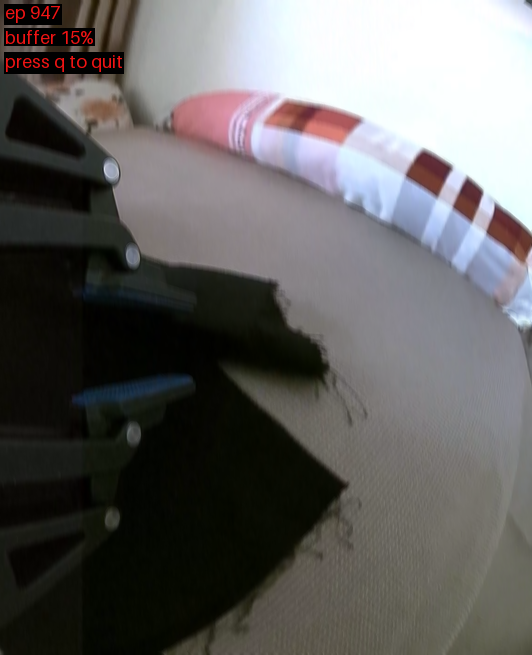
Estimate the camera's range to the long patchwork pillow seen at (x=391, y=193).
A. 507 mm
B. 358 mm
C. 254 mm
B

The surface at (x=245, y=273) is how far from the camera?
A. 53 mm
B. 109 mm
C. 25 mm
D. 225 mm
D

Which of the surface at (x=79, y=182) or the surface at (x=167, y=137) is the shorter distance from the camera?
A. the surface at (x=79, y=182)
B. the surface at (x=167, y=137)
A

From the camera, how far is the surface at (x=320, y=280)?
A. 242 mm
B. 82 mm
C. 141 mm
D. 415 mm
A

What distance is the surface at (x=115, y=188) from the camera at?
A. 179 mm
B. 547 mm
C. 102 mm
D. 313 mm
D

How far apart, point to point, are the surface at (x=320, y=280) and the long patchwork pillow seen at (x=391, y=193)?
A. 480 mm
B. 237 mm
B

